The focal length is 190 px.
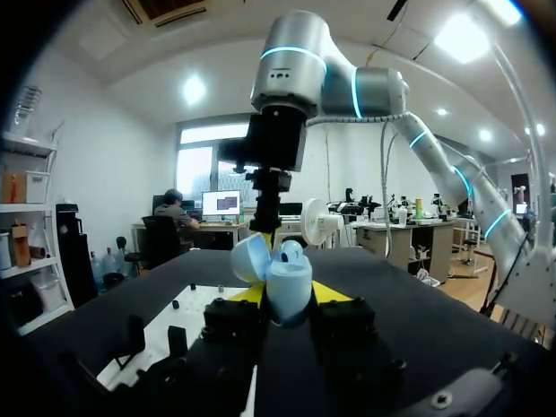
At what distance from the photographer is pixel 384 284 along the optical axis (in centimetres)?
31.7

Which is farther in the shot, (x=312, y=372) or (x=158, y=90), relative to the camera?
(x=158, y=90)

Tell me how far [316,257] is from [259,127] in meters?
0.475

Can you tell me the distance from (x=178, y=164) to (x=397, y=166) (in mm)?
3783

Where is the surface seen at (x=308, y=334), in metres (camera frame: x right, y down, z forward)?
(0.037, 0.159, 0.196)

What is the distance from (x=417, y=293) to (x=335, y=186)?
2578 millimetres

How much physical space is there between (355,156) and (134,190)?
3.340 meters

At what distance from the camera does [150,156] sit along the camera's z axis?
2437 millimetres

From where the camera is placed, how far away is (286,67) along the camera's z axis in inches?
7.14

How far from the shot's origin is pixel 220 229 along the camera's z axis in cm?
203.5

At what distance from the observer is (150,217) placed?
61.33 inches

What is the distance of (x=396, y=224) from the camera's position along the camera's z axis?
1374 mm

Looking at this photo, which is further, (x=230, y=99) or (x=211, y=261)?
(x=230, y=99)

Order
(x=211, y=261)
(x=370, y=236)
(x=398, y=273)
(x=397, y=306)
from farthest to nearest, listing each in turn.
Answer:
1. (x=370, y=236)
2. (x=211, y=261)
3. (x=398, y=273)
4. (x=397, y=306)

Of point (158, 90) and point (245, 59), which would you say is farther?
point (158, 90)

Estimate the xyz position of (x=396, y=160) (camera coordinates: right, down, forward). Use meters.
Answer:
(1.953, -0.802, 2.608)

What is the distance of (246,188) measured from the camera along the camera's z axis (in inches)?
113.72

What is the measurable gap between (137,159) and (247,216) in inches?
75.91

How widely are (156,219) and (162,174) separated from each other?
5.227 feet

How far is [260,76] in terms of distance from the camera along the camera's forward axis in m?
0.196

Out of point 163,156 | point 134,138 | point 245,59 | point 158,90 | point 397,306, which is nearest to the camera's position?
point 397,306

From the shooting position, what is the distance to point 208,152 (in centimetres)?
295.2

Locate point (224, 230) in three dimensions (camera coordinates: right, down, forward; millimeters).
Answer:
(-595, 237, 2036)
